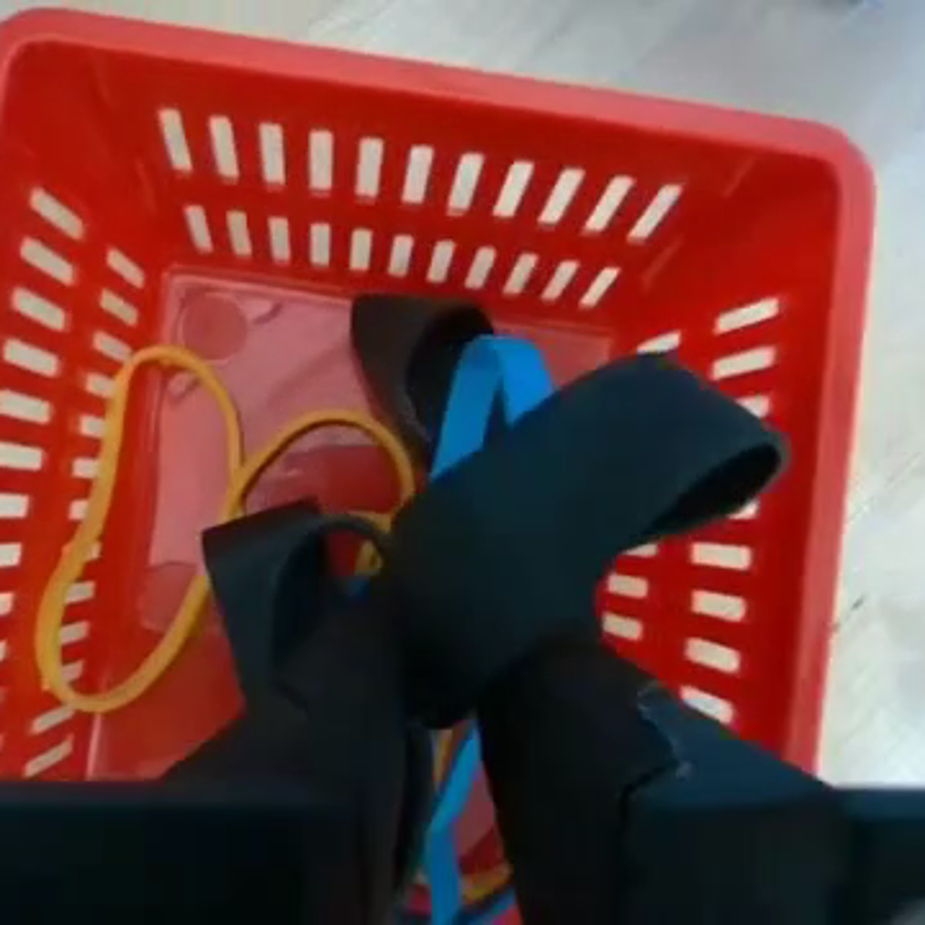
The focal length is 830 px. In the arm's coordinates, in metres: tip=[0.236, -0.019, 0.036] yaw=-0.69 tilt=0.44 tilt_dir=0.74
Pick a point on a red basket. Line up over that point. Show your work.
Red basket: pixel (209, 181)
Spot straight below the gripper: (433, 615)
Error right in the picture ~ -0.031 m
Error up in the picture ~ 0.065 m
Picture right, in the arm's axes = (cos(yaw), sin(yaw)) = (cos(-0.69), sin(-0.69)) = (0.771, -0.637)
Picture up, in the arm's axes = (-sin(yaw), cos(yaw)) = (0.637, 0.771)
Move = error right * picture right + error up * picture up = -0.031 * (0.771, -0.637) + 0.065 * (0.637, 0.771) = (0.018, 0.070) m
Goal = tip + move = (0.236, -0.019) + (0.018, 0.070) = (0.254, 0.051) m
Length of the move = sqrt(0.018**2 + 0.070**2) = 0.072 m
Already lined up (within 0.02 m)? 0.072 >= 0.02, so no
